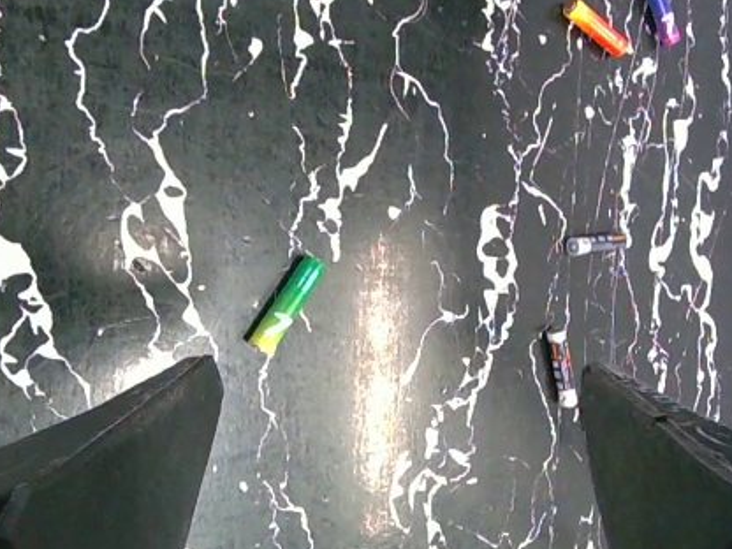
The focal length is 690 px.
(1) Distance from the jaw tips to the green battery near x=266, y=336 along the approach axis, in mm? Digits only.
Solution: 77
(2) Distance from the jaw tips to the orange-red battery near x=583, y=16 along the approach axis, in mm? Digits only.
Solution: 251
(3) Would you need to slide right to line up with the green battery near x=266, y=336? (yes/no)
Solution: no
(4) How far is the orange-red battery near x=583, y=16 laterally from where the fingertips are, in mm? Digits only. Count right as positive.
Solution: 93
